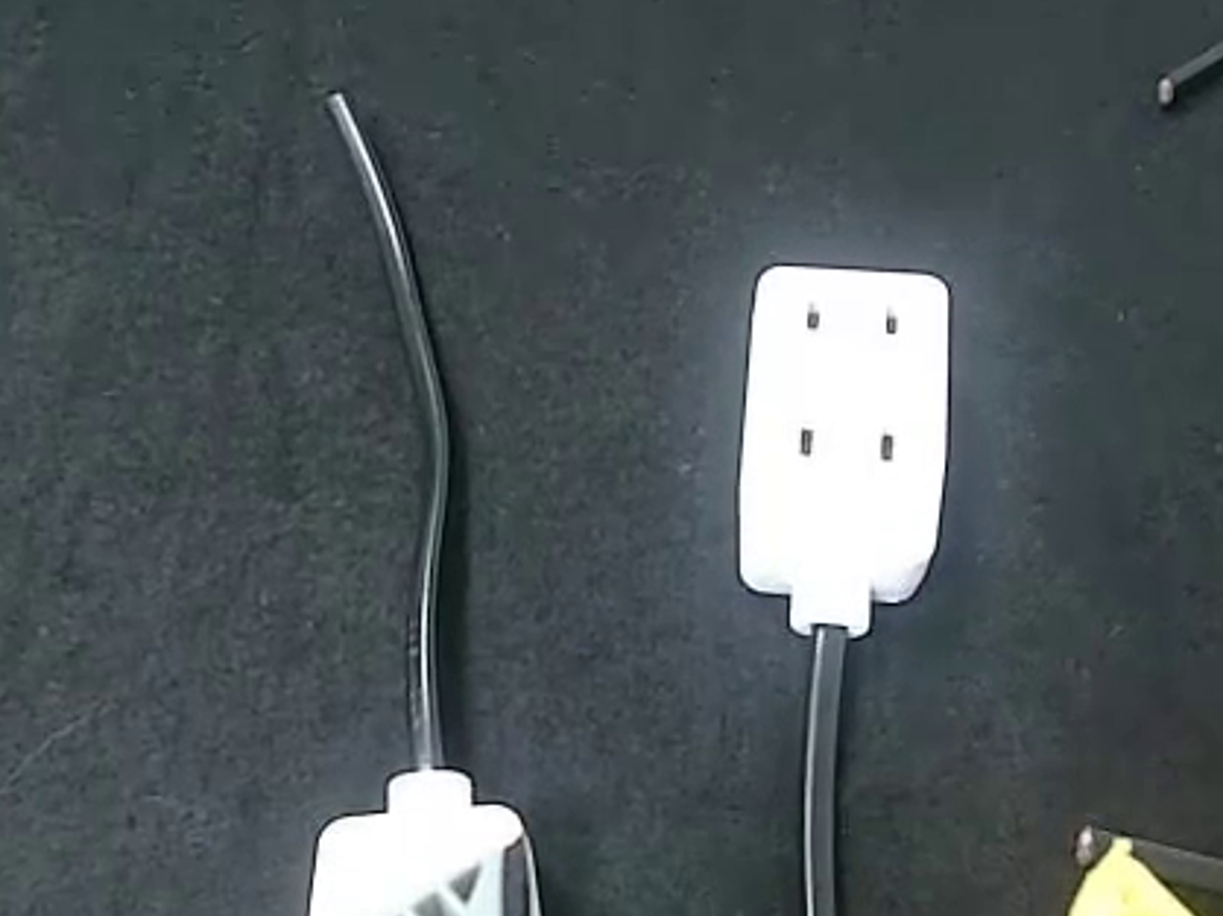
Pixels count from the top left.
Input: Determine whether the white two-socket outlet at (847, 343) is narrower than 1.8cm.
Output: no
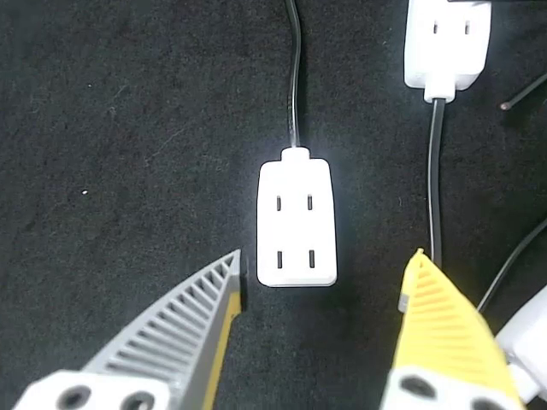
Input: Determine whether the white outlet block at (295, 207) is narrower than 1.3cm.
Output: no
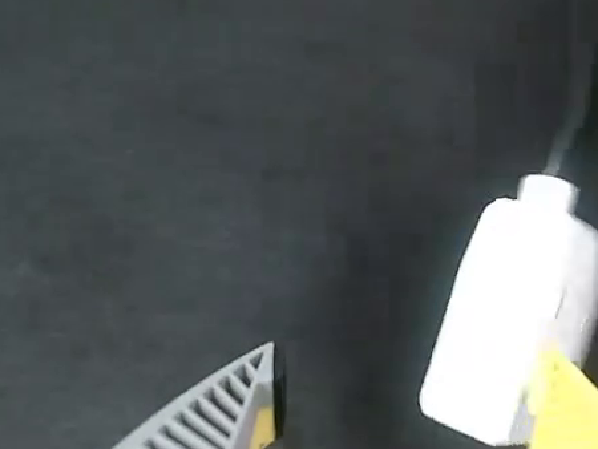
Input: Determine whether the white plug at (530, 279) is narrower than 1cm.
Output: no
